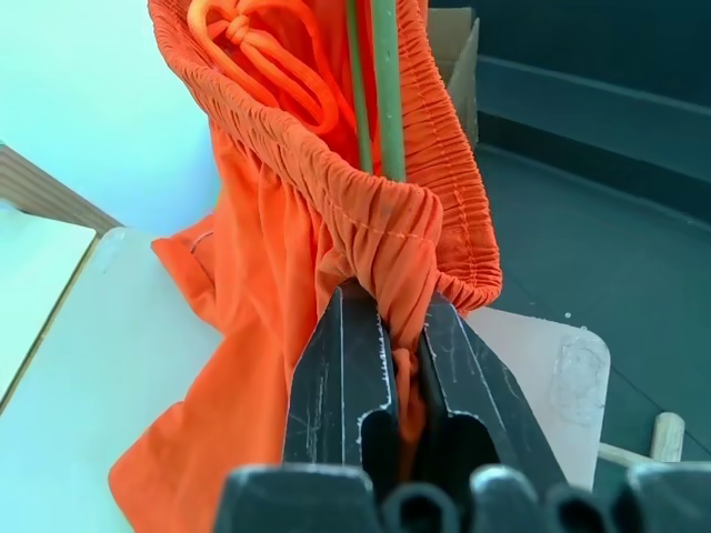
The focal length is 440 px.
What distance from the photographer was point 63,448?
1.037 feet

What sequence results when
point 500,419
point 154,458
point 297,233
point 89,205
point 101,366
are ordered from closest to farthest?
point 500,419 < point 297,233 < point 154,458 < point 101,366 < point 89,205

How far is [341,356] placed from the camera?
0.064 m

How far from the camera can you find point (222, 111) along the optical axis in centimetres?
11.2

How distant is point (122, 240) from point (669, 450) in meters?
0.977

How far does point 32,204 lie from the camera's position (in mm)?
470

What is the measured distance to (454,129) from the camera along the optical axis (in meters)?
0.133

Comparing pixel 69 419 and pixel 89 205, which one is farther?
pixel 89 205

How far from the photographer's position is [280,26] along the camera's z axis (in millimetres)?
142

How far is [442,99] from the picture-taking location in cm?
13.0

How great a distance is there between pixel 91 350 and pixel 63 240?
14.1cm

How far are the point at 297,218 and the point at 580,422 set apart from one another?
0.671 feet

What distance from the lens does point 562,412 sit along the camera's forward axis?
237mm

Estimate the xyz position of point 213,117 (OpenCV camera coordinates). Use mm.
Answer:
(-37, -41, 120)

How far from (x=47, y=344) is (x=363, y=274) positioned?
0.402 metres

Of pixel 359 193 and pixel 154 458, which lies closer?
pixel 359 193

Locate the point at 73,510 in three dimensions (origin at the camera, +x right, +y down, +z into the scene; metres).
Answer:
(-0.186, 0.165, 0.292)
